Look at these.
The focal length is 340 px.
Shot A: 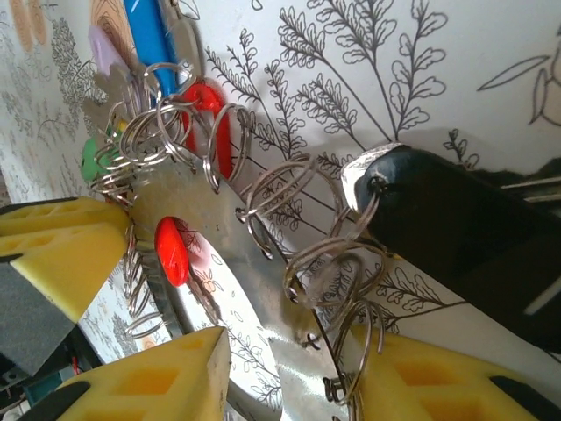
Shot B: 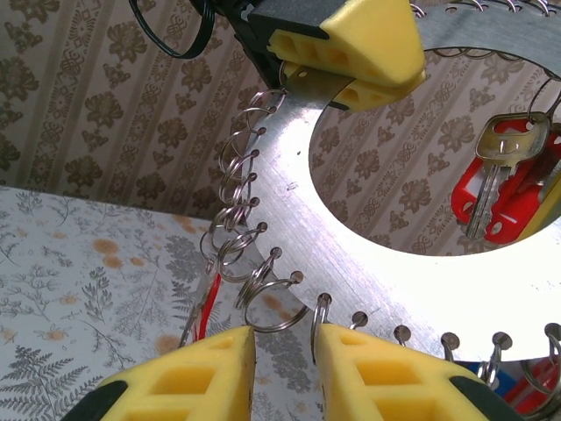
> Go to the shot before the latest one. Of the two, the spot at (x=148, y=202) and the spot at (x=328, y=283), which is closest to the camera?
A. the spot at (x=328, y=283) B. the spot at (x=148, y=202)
A
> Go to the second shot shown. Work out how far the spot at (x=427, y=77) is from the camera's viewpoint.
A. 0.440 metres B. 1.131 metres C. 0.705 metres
C
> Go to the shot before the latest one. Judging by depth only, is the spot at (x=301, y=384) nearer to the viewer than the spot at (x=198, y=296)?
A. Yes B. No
A
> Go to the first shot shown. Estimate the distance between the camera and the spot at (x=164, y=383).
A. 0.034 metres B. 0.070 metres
B
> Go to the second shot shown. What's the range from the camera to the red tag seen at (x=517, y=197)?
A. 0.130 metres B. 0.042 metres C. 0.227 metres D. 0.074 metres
A
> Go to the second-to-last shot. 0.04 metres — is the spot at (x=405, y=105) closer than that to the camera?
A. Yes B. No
B
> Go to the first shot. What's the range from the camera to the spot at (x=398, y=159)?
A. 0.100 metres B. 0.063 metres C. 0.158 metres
B
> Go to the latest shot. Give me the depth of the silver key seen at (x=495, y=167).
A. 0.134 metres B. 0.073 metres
A
